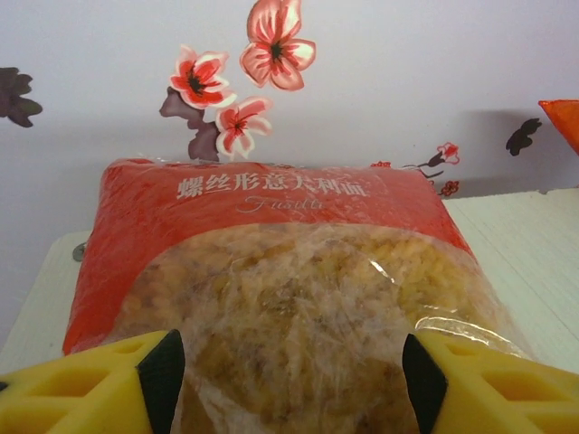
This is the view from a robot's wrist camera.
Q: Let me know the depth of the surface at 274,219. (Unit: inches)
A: Close to 5.1 in.
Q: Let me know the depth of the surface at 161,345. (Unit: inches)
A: Close to 3.3 in.
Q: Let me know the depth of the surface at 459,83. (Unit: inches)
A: Close to 12.5 in.
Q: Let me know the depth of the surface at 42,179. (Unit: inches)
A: Close to 11.4 in.
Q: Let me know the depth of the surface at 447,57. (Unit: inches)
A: Close to 11.8 in.
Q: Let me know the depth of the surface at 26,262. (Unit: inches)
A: Close to 13.1 in.
